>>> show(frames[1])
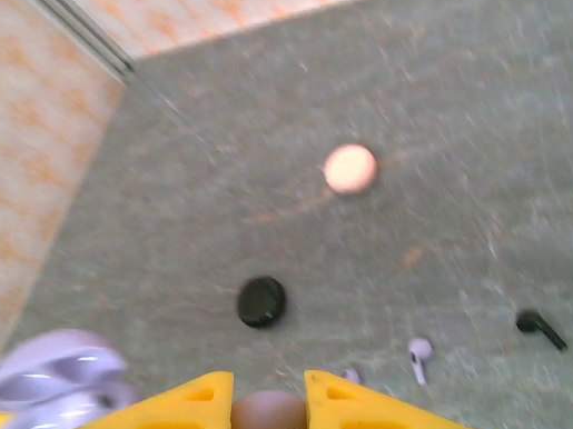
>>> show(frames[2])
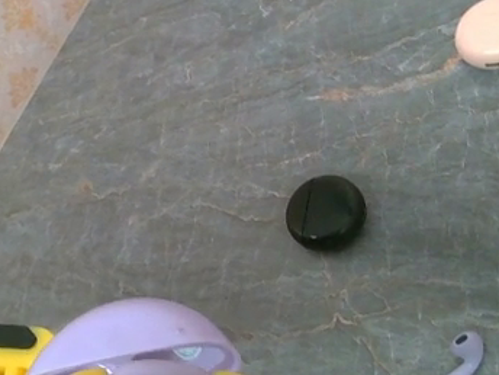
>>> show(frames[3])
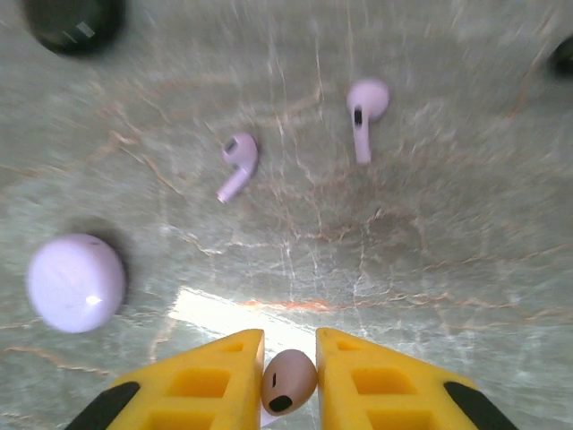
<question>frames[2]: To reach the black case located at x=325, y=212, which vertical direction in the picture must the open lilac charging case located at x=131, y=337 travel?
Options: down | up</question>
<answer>up</answer>
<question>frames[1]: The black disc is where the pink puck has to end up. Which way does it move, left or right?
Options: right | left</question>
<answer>left</answer>
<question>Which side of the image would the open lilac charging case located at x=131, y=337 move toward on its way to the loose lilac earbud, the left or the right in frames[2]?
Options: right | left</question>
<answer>right</answer>
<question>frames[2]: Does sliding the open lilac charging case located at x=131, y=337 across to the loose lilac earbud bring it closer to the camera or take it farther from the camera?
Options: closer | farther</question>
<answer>farther</answer>
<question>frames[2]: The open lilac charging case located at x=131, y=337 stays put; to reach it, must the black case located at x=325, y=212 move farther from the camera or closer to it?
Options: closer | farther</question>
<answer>closer</answer>
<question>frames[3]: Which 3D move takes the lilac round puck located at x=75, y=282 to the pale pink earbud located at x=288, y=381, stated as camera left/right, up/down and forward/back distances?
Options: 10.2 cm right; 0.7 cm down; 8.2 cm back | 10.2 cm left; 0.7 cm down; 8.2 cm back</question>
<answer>10.2 cm right; 0.7 cm down; 8.2 cm back</answer>
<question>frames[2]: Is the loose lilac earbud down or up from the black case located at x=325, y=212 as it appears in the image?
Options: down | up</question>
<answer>down</answer>
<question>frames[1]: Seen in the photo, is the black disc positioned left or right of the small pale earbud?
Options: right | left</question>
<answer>left</answer>
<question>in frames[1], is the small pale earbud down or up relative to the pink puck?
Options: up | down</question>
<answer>down</answer>
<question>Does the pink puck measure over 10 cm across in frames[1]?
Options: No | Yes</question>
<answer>No</answer>
